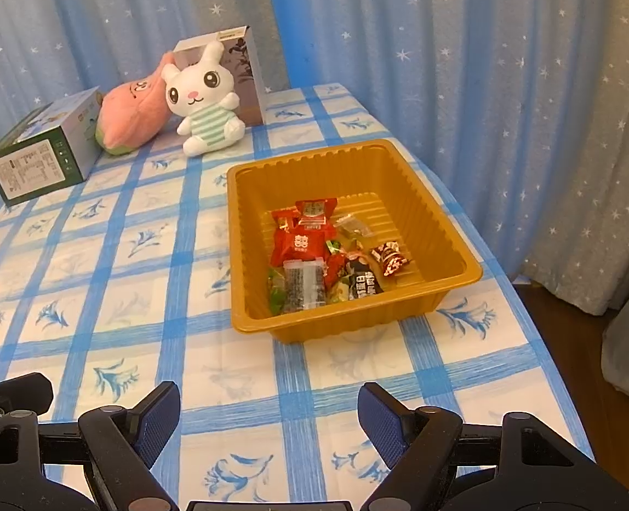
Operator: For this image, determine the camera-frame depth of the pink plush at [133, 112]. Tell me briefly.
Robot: 27.5 in from the camera.
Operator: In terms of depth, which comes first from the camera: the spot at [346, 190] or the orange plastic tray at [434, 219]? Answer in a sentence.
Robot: The closer one is the orange plastic tray at [434, 219].
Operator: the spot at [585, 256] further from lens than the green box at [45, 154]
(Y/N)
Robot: Y
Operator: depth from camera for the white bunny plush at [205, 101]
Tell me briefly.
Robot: 25.2 in.
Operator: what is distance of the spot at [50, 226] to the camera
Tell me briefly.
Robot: 23.4 in.
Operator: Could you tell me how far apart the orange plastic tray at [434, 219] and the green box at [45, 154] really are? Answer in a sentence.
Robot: The distance is about 27.1 in.
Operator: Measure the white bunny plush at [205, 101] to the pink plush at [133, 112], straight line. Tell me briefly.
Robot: About 6.8 in.
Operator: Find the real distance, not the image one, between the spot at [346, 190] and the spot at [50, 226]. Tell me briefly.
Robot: ~19.3 in
